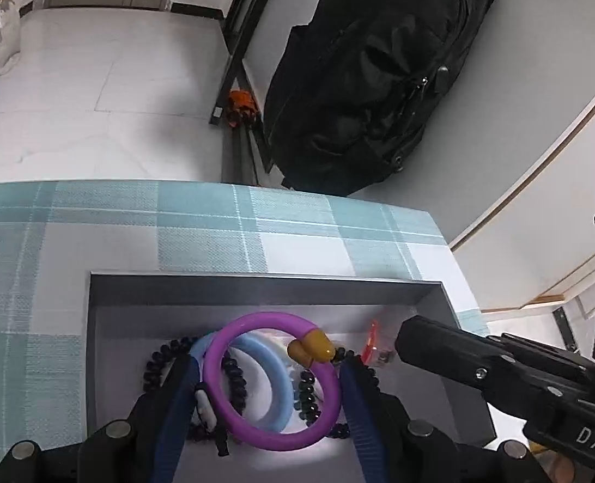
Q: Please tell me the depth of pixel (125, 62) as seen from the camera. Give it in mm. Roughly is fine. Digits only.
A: 1112
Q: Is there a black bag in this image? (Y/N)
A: Y.
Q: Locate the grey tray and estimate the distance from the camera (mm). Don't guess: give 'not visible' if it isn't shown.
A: (262, 288), 140 mm
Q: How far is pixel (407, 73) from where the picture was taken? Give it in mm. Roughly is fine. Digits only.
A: 349
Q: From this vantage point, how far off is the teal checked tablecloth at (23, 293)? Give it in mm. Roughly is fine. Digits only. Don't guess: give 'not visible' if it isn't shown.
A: 133
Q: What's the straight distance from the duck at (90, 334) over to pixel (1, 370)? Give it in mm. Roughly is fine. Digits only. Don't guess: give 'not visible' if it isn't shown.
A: not visible
